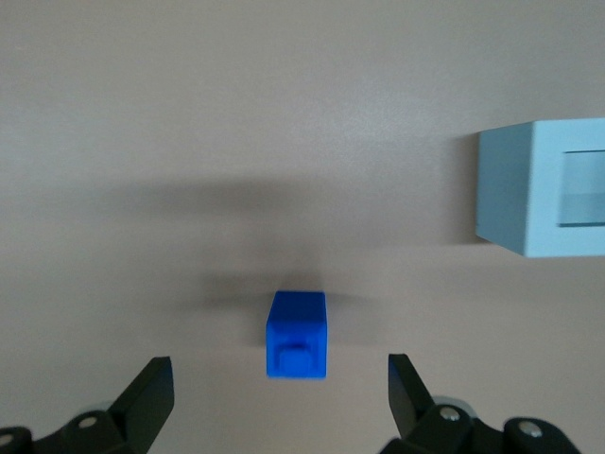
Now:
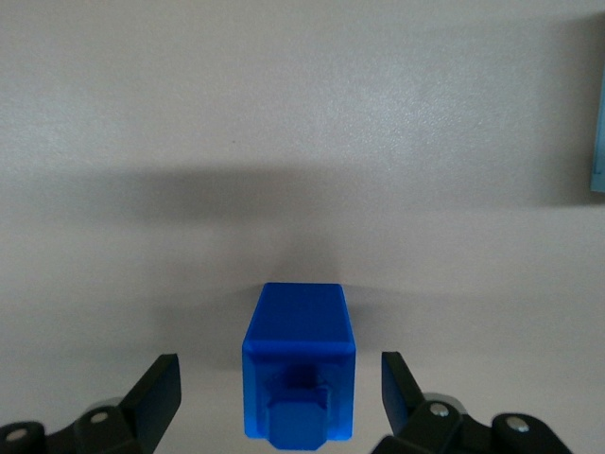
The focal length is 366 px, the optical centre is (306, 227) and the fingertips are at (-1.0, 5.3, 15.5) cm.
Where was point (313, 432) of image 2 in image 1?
[303, 369]
